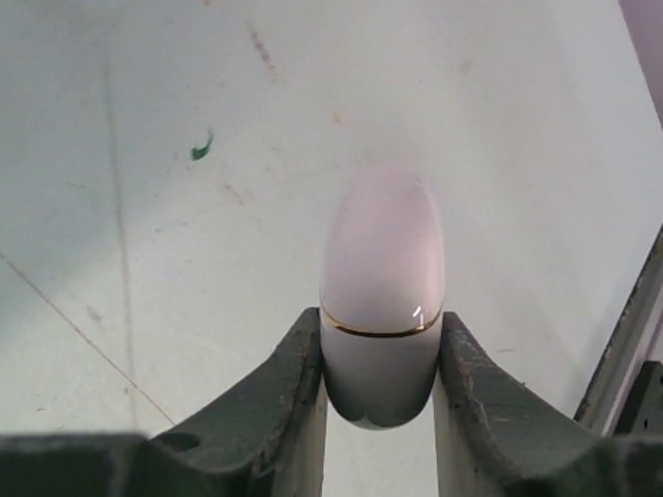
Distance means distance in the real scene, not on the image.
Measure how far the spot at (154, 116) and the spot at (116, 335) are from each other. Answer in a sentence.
The vector from the spot at (154, 116) to the spot at (116, 335) has a length of 6.9 cm.
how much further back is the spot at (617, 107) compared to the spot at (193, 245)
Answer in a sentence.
The spot at (617, 107) is more remote from the camera than the spot at (193, 245) by 21.9 cm.
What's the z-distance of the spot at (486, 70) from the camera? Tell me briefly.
The spot at (486, 70) is at a depth of 32.5 cm.
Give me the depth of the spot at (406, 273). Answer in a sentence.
Relative to the camera, the spot at (406, 273) sits at a depth of 10.7 cm.
